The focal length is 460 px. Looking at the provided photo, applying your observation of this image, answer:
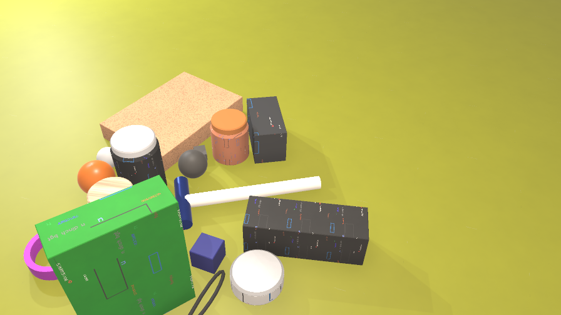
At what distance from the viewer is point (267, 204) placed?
0.765 m

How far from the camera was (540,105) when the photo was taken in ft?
3.685

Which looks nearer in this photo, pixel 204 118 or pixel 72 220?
pixel 72 220

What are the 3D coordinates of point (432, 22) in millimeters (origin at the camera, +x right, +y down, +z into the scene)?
(484, -430, 1451)

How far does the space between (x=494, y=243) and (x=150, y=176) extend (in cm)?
61.9

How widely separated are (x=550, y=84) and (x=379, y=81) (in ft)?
1.474

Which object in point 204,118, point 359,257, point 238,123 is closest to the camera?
point 359,257

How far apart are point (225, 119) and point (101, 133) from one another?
305 millimetres

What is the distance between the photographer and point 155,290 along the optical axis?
0.644 meters

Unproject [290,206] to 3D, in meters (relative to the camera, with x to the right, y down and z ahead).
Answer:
(0.017, 0.082, 0.763)

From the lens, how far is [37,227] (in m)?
0.529

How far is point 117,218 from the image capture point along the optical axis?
1.779 feet

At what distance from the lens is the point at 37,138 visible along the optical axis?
983 millimetres

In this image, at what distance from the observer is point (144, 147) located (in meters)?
0.776

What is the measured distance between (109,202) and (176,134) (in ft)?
1.290

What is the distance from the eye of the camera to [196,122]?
0.971m

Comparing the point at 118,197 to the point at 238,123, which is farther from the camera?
the point at 238,123

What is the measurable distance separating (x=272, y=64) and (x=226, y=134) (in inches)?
16.51

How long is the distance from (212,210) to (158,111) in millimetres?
288

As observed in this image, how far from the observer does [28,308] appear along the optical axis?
692mm

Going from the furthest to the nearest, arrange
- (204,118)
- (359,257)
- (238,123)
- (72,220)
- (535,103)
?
(535,103) → (204,118) → (238,123) → (359,257) → (72,220)

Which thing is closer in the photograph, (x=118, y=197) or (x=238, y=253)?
(x=118, y=197)

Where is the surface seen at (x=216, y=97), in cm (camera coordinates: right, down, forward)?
(-14.5, -13.8, 104.3)
